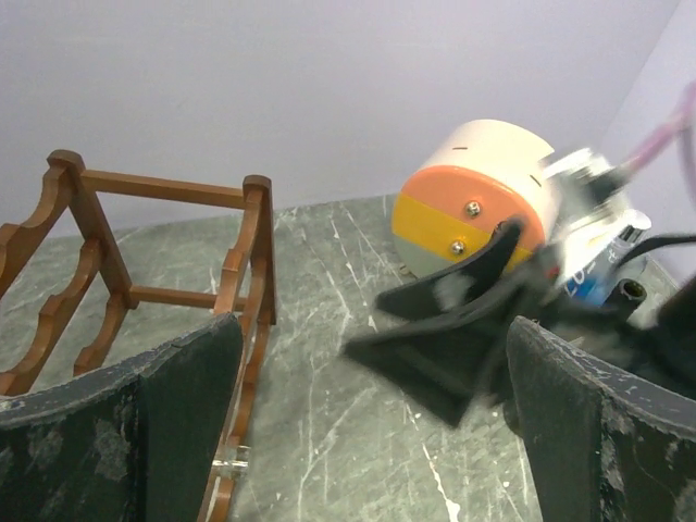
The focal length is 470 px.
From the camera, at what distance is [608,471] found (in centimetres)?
7.5

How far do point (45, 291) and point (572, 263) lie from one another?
75.6 cm

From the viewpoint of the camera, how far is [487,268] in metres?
0.32

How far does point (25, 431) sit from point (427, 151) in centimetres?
89.5

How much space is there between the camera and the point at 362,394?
656 mm

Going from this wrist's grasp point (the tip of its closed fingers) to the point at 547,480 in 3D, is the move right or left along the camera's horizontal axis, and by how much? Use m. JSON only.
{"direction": "right", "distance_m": 0.039}

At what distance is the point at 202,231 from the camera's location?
84.1cm

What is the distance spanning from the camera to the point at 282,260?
812 millimetres

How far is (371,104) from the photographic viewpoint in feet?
2.62

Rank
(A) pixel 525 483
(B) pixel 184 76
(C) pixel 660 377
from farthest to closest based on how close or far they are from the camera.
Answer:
(B) pixel 184 76 → (A) pixel 525 483 → (C) pixel 660 377

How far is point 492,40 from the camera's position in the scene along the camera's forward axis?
30.37 inches

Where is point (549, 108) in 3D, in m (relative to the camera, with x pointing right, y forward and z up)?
(0.408, 0.912, 0.309)

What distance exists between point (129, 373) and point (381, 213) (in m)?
0.83

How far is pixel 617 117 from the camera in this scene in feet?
3.21

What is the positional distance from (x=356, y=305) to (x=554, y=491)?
66.0cm

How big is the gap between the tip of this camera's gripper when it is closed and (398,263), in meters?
0.68

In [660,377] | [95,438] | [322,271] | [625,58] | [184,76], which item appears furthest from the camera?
[625,58]

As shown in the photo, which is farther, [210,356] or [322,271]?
[322,271]

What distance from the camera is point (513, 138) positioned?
0.67 metres

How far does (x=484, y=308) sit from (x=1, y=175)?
29.98 inches

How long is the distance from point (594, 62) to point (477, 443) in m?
0.74

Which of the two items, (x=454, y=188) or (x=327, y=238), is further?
(x=327, y=238)

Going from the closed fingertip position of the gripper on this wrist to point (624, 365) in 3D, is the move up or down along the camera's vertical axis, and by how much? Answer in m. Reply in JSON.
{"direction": "down", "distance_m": 0.039}

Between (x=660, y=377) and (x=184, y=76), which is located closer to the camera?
(x=660, y=377)

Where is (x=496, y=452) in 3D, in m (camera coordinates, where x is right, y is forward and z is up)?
(0.200, 0.612, -0.258)

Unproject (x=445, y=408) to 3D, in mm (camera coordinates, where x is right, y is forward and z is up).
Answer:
(55, 258, -82)

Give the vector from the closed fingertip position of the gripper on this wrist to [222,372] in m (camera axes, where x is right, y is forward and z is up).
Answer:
(-0.043, -0.015, -0.013)
